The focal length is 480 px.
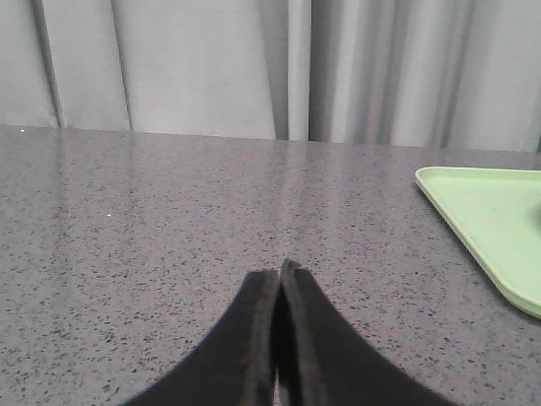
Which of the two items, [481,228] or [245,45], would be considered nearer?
[481,228]

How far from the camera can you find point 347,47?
0.603 meters

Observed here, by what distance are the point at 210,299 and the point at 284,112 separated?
0.402m

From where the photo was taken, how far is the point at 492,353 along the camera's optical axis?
0.254 meters

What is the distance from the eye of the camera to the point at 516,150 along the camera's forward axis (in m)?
0.644

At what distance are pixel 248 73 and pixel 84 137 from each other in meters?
0.225

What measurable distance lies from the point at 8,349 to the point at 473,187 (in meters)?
0.422

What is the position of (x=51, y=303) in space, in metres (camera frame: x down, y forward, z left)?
(0.057, 0.282, 0.125)

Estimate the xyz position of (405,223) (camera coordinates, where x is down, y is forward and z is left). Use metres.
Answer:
(0.017, 0.405, -0.113)

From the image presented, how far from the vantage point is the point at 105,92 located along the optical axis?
2.077 ft

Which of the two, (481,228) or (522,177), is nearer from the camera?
(481,228)

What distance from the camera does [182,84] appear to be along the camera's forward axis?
2.061 ft

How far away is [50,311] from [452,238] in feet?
0.941

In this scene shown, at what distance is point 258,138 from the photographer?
65.1cm

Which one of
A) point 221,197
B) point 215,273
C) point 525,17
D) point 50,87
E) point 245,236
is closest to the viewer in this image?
point 215,273

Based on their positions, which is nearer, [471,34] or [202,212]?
[202,212]

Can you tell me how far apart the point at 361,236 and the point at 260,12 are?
0.350 meters

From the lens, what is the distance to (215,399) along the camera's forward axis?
0.066m

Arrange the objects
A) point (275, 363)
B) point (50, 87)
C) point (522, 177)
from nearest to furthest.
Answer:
point (275, 363)
point (522, 177)
point (50, 87)

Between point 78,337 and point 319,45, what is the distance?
48.3 centimetres

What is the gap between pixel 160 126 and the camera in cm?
65.3

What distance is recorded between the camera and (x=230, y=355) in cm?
7.9

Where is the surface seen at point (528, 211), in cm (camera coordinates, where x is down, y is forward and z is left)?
(0.7, 43.2, -23.1)
